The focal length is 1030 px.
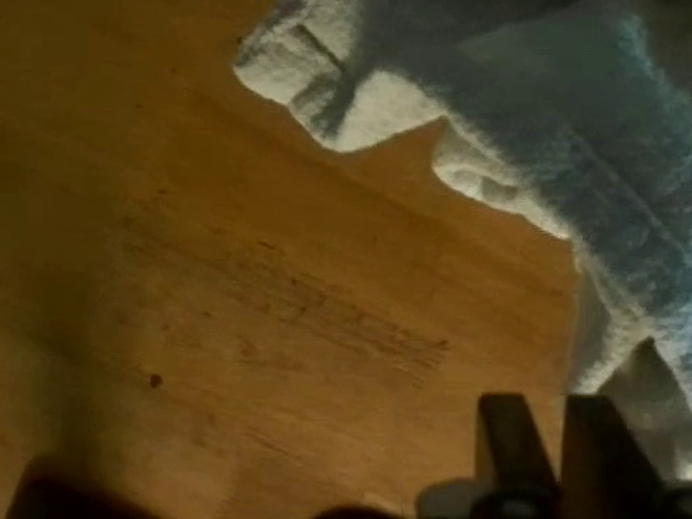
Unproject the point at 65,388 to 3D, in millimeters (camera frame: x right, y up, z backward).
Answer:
(-120, -56, -439)

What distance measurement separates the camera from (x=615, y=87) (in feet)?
0.622

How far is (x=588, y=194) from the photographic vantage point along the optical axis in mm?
183

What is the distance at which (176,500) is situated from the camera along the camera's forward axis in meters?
0.445

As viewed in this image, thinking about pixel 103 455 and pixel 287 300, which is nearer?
pixel 287 300

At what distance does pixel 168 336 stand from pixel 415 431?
0.108m

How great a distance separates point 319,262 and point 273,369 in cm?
5.1

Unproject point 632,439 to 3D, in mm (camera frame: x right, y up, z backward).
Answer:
(42, -26, -148)

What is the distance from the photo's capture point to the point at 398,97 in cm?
21.7

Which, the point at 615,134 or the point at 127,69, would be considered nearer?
the point at 615,134

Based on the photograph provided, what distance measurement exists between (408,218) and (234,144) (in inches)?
2.83

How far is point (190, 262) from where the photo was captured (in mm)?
412

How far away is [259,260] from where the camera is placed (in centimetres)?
40.6

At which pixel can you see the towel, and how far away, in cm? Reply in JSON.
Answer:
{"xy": [653, 148], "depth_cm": 18.3}

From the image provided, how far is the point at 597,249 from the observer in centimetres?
18.1

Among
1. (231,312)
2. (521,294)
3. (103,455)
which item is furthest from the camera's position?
(103,455)

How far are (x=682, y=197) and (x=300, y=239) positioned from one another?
232 mm

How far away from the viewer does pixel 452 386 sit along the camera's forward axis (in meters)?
0.406
